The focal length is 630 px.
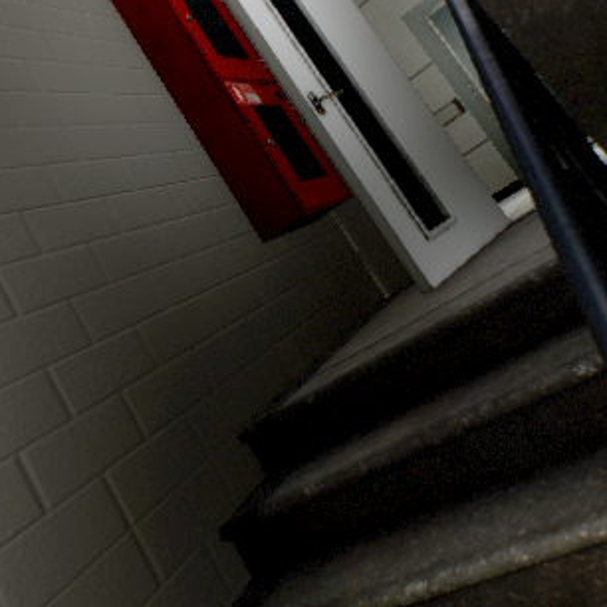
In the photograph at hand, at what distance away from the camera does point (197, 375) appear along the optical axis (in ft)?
7.67

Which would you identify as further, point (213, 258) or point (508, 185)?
point (508, 185)

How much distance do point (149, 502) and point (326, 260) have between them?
191 centimetres

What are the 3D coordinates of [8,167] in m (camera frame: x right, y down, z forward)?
(-1.01, -0.47, 2.06)

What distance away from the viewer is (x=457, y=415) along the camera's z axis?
5.60 feet

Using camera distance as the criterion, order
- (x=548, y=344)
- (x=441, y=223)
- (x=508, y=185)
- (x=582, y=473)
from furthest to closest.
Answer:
(x=508, y=185)
(x=441, y=223)
(x=548, y=344)
(x=582, y=473)

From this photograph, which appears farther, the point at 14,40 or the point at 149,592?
the point at 14,40

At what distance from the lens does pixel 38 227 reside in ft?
6.73

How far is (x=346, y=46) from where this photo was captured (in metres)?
3.19

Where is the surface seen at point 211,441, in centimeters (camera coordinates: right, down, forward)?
(-32, 44, 225)

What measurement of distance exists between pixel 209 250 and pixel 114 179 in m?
0.52

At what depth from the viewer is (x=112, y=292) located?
86.0 inches

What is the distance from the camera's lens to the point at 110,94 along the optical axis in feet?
8.88

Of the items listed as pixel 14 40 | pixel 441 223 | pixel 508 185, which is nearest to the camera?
pixel 14 40

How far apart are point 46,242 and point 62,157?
424 mm

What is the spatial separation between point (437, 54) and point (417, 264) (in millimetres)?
4485

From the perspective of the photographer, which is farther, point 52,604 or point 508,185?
point 508,185

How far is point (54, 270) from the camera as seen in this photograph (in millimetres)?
2024

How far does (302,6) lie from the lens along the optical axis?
3.08 metres

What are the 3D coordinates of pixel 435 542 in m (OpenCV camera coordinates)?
(0.30, 0.53, 1.61)

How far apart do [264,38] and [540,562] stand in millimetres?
2287

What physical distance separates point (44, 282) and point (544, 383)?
145 cm

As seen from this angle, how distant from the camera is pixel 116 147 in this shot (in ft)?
8.41
